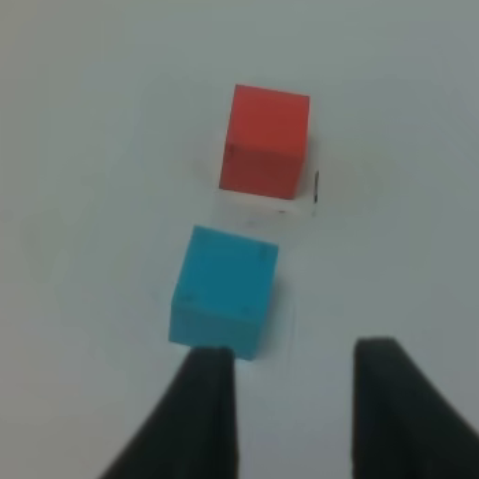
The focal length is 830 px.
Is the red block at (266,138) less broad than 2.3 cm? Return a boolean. False
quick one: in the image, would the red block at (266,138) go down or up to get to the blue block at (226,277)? Down
